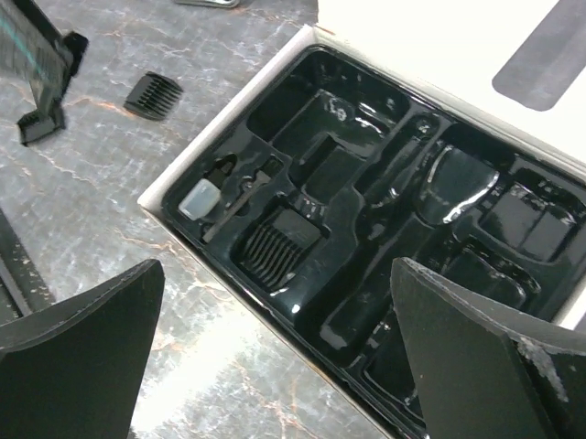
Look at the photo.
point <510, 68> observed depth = 352 mm
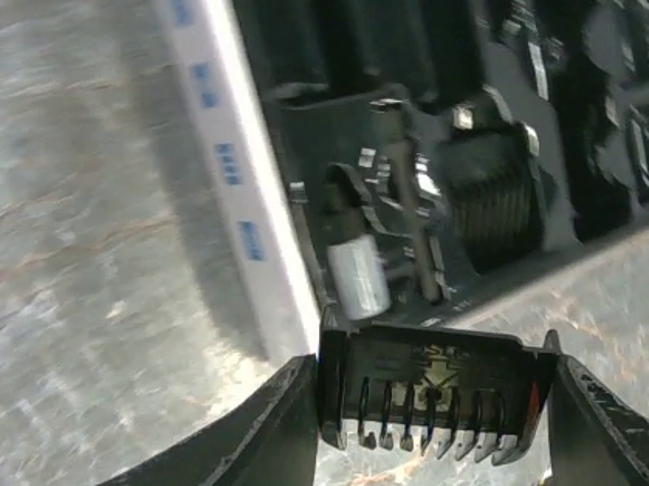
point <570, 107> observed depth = 341 mm
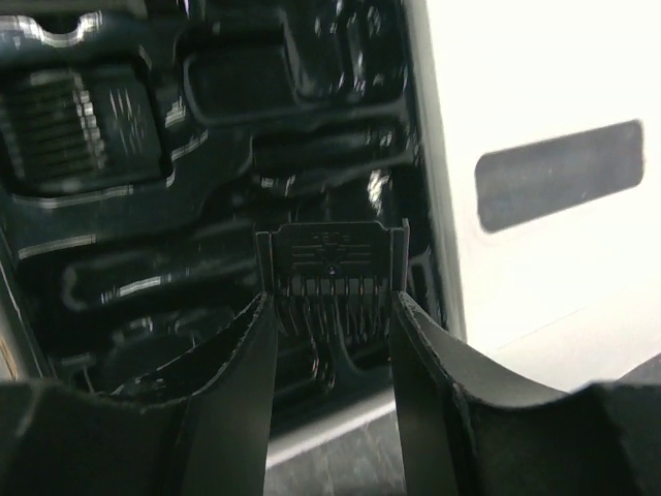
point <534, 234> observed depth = 263 mm
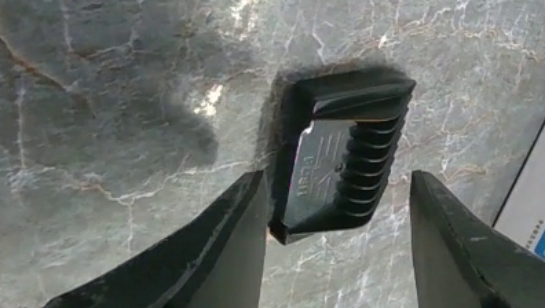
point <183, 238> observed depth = 101 mm
